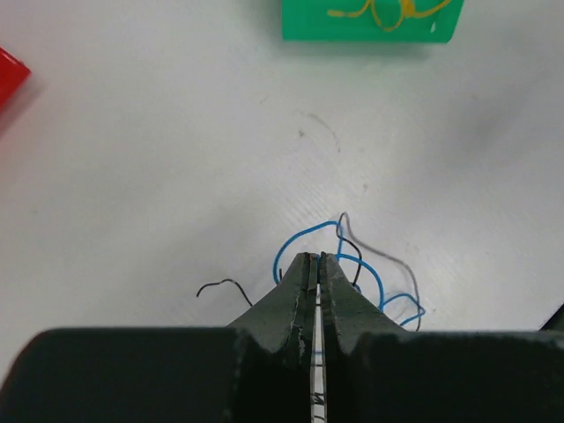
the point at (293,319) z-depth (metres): 0.081
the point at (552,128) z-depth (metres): 0.284
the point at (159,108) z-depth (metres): 0.277
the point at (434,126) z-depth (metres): 0.281
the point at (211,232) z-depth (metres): 0.270
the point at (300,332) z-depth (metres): 0.075
